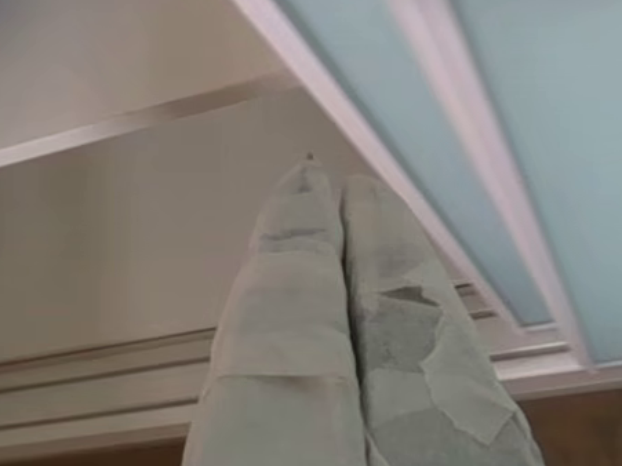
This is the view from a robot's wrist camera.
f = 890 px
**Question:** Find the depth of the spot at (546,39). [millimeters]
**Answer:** 280mm.

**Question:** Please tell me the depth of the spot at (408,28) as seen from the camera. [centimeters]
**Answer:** 26.7cm.

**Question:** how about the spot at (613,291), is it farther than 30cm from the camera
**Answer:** Yes.

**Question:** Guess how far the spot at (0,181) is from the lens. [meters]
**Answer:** 1.077m.

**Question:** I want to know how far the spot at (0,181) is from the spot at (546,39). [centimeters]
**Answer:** 91.8cm.

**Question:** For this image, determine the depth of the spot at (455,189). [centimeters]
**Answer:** 39.1cm.

